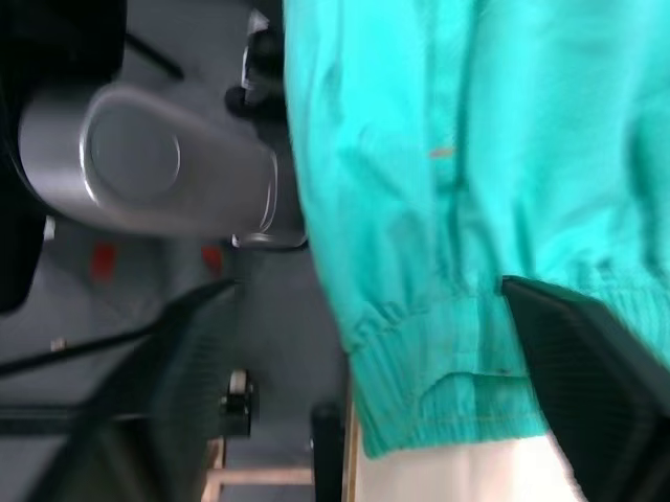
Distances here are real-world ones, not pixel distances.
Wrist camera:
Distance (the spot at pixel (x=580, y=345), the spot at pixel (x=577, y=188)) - 2 inches.
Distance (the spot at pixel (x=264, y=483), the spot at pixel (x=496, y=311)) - 34 inches.
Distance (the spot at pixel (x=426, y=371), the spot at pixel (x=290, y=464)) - 36 inches.
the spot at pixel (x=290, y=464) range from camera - 35 inches.
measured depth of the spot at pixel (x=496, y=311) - 4 inches.
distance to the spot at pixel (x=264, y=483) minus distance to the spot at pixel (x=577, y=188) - 28 inches.
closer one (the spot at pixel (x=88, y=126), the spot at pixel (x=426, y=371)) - The spot at pixel (x=426, y=371).
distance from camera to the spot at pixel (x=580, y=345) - 3 inches.
